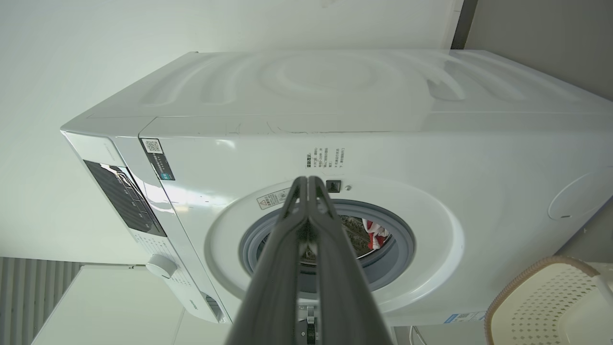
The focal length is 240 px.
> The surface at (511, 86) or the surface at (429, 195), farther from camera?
the surface at (511, 86)
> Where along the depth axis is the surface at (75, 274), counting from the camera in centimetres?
around 143.3 centimeters
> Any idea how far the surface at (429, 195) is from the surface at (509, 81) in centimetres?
around 32.9 centimeters
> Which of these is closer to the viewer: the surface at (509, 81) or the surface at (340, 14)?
the surface at (509, 81)
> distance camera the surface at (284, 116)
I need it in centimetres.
around 32.0 centimeters
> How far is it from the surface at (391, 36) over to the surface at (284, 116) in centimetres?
around 66.1 centimeters
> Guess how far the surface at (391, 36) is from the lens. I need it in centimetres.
around 77.4 centimeters
